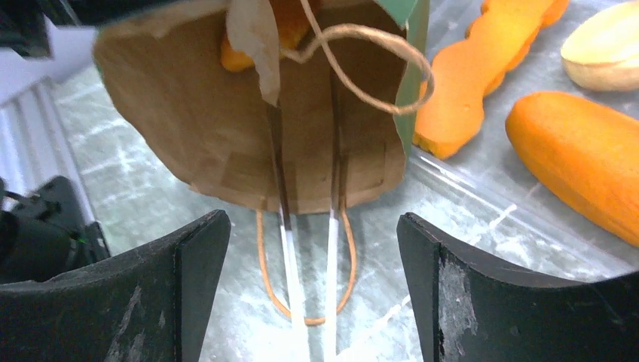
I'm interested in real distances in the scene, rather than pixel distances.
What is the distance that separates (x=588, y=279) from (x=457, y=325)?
221 mm

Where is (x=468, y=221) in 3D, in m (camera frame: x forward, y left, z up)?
(0.269, -0.118, -0.034)

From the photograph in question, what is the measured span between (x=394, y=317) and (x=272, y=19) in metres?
0.223

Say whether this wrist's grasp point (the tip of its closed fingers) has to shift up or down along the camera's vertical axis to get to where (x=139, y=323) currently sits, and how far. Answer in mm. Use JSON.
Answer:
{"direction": "down", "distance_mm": 17}

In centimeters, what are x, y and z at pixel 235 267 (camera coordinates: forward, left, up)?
(29.3, 8.1, -7.9)

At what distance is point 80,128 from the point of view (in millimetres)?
413

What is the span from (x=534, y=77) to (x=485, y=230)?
6.47 inches

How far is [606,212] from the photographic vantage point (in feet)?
0.729

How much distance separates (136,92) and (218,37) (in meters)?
0.111

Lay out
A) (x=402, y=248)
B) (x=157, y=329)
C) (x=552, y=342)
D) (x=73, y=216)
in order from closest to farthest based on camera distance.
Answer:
(x=552, y=342) < (x=157, y=329) < (x=402, y=248) < (x=73, y=216)

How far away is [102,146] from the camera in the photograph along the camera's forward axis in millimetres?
392

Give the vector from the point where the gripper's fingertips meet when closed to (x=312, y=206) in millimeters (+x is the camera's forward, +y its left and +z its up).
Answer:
(144, 6, -5)

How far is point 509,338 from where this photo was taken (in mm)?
61

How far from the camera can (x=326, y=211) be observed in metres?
0.293

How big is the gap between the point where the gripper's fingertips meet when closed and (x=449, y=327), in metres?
0.076

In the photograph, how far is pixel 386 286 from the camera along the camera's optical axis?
0.260m

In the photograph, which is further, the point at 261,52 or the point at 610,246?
the point at 610,246

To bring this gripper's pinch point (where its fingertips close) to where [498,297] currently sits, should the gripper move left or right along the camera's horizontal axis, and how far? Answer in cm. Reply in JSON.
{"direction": "right", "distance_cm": 4.0}

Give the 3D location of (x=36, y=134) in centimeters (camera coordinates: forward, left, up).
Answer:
(42.3, 37.8, 5.9)

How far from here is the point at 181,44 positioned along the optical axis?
0.264 metres

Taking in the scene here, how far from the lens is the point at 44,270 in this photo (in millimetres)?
287

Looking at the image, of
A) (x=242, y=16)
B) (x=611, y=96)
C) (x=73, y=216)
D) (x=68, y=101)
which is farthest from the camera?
(x=68, y=101)

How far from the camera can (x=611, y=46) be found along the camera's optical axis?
0.255 metres

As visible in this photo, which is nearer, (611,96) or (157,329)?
(157,329)

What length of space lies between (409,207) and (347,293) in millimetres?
90

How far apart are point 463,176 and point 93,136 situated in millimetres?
427

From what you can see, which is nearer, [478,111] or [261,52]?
[261,52]
